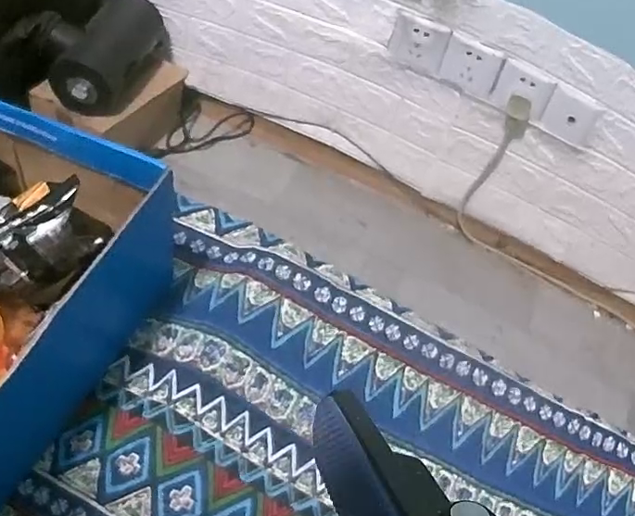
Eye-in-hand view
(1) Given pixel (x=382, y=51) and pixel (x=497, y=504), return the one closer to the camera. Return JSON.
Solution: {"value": "pixel (x=497, y=504)"}
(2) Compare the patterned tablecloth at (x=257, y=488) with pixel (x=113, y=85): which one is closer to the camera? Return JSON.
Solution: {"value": "patterned tablecloth at (x=257, y=488)"}
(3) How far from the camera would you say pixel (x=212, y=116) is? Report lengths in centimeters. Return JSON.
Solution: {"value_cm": 103.9}
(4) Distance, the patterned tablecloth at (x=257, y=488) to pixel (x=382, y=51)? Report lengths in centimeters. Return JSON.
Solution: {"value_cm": 70.5}
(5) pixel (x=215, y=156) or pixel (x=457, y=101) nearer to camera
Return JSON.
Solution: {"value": "pixel (x=457, y=101)"}
